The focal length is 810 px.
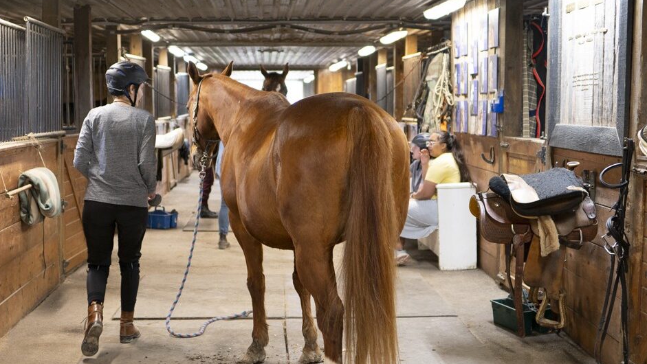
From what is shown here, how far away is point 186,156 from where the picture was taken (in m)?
12.9

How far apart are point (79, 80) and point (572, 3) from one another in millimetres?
4907

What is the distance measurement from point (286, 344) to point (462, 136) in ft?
12.5

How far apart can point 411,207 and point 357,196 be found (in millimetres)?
4198

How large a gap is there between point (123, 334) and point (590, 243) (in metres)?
2.83

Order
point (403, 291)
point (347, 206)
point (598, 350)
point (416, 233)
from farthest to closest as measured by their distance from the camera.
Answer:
point (416, 233) → point (403, 291) → point (598, 350) → point (347, 206)

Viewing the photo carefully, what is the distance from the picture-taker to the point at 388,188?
11.3ft

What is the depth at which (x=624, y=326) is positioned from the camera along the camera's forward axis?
4.19m

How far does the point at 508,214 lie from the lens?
15.3ft

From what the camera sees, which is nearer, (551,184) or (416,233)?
(551,184)

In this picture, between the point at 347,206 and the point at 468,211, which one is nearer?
the point at 347,206

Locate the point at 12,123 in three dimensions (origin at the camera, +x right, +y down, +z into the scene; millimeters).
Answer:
(-2210, -415, 5651)

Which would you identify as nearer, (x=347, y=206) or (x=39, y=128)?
(x=347, y=206)

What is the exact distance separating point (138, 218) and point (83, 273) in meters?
2.56

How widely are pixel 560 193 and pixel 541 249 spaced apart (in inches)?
13.6

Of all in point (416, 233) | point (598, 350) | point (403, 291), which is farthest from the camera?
point (416, 233)

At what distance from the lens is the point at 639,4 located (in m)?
4.16

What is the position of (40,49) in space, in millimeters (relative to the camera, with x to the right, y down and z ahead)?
(-2264, -1060, 6403)

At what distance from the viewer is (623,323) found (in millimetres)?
4192

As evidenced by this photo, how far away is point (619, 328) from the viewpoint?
432 cm

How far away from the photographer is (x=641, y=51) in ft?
13.6

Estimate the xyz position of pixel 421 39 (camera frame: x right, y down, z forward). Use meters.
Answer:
(1.32, -1.94, 11.29)

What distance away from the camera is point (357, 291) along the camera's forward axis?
3.36 metres
